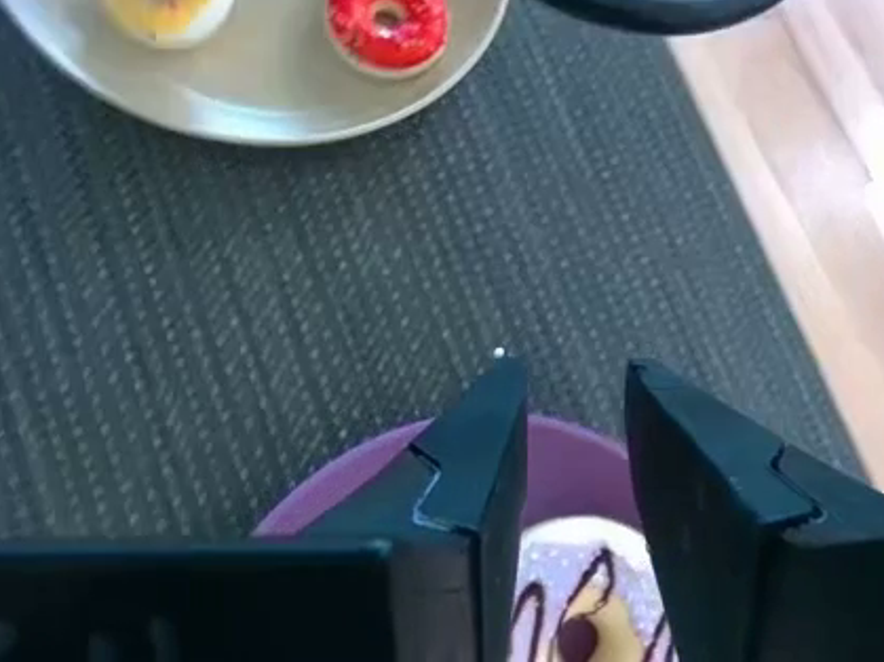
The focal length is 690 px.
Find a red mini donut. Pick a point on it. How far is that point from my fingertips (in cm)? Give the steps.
Where the fingertips would meet: at (591, 400), depth ≈ 10.9 cm
Red mini donut: at (385, 1), depth ≈ 28.0 cm
Ahead = object depth − fingertip depth = 28.0 − 10.9 = 17.1 cm
Right of the fingertips ≈ -6.8 cm
Down from the fingertips ≈ -13.4 cm
Distance = √(ahead² + right² + down²) = √(17.1² + (-6.8)² + (-13.4)²) = 22.8 cm
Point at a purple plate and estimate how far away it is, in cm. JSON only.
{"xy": [577, 460], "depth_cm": 25.2}
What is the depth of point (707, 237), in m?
0.32
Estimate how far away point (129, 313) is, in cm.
24.3
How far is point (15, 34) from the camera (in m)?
0.26
